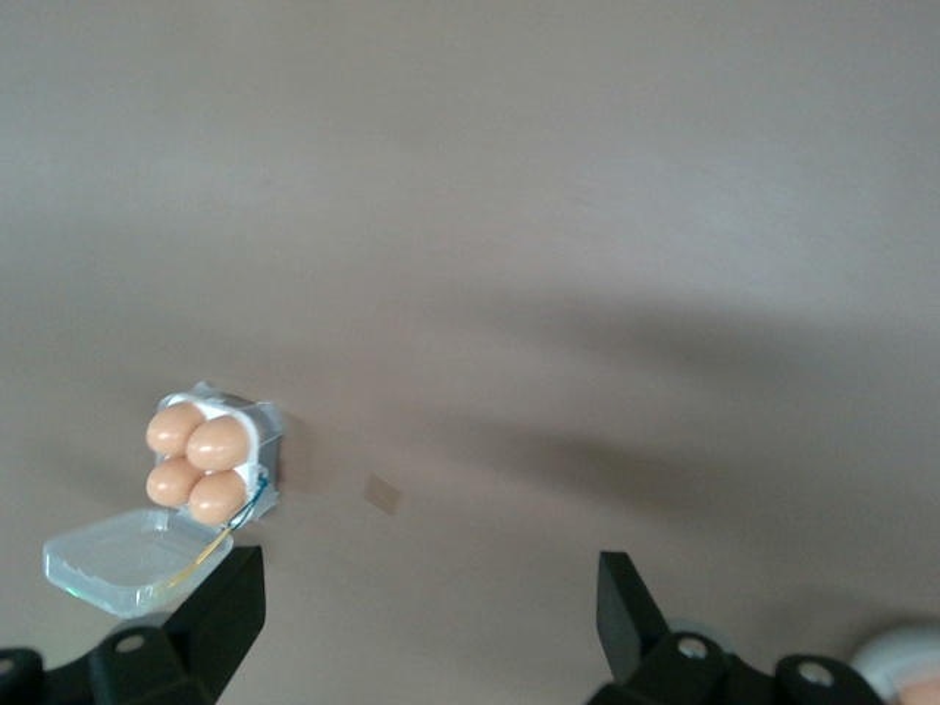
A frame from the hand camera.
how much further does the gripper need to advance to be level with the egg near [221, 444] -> 0.265 m along the approach axis.
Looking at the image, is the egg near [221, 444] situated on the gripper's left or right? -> Confirmed: left.
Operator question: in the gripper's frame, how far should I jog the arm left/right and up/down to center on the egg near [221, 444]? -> It's 0.178 m to the left and 0.039 m down in the gripper's frame.
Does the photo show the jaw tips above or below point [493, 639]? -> The jaw tips appear above point [493, 639] in the photo.
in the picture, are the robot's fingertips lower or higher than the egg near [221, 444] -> In the picture, the robot's fingertips appear lower than the egg near [221, 444].
